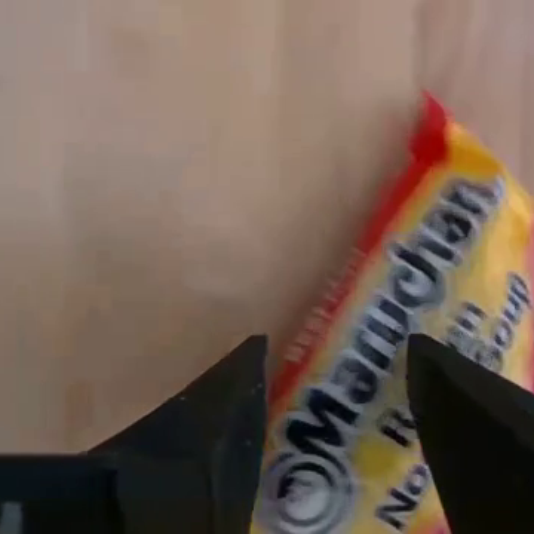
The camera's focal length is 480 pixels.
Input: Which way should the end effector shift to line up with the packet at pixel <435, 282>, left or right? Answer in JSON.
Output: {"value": "right"}
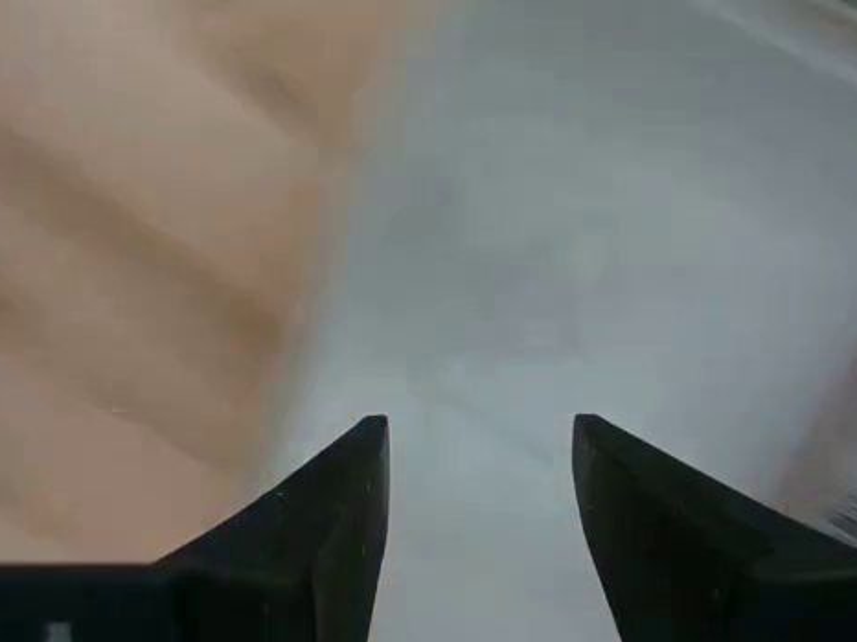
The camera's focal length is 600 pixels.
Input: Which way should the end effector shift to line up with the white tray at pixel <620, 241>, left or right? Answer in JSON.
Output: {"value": "right"}
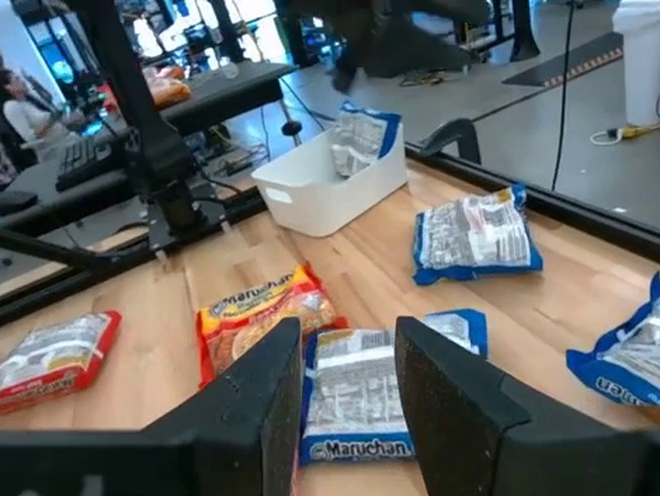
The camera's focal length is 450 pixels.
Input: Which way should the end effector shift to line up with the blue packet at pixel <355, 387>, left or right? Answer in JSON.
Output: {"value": "right"}
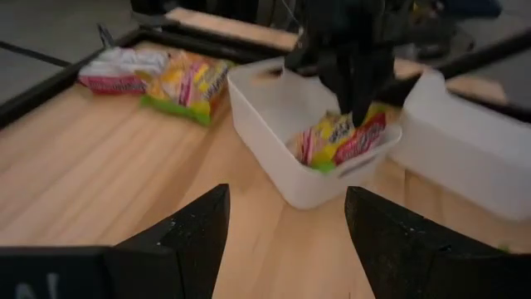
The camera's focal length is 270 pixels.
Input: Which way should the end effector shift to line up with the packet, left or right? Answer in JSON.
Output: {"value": "right"}
